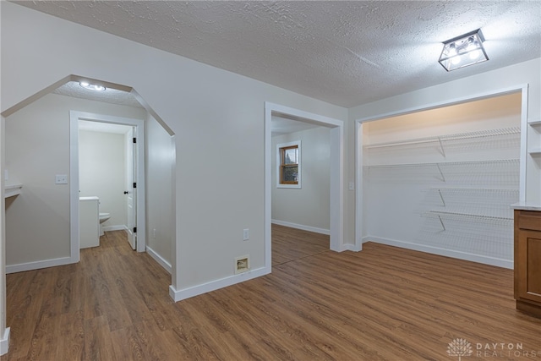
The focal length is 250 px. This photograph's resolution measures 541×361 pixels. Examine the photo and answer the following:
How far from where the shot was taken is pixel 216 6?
166cm

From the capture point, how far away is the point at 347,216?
4.10 m

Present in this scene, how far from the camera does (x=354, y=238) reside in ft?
13.2

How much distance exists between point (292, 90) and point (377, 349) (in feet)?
9.42

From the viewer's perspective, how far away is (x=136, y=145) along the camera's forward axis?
4016 millimetres

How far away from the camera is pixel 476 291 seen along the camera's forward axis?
2498mm

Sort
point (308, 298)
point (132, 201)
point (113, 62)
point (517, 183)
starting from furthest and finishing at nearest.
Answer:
point (132, 201) → point (517, 183) → point (308, 298) → point (113, 62)

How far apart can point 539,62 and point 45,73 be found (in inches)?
174

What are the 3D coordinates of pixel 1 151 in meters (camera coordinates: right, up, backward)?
(-1.76, 0.19, -1.61)

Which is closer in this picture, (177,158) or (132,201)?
(177,158)

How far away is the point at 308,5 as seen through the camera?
1665 millimetres

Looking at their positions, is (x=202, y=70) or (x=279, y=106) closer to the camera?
(x=202, y=70)

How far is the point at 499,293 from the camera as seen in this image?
243 centimetres

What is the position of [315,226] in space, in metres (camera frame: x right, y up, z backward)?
(1.02, -1.04, -5.52)

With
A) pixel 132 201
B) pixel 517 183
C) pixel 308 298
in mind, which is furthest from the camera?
pixel 132 201

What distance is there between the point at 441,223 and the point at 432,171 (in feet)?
2.68

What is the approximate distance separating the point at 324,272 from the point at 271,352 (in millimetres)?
1581

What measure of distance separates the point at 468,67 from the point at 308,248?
323 centimetres

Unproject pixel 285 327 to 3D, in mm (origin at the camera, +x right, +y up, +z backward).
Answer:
(116, -1151, -1923)

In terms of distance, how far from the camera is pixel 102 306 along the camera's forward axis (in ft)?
7.38

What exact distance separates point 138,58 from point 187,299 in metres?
2.24

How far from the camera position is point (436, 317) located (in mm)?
2031

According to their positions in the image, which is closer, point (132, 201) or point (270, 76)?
point (270, 76)
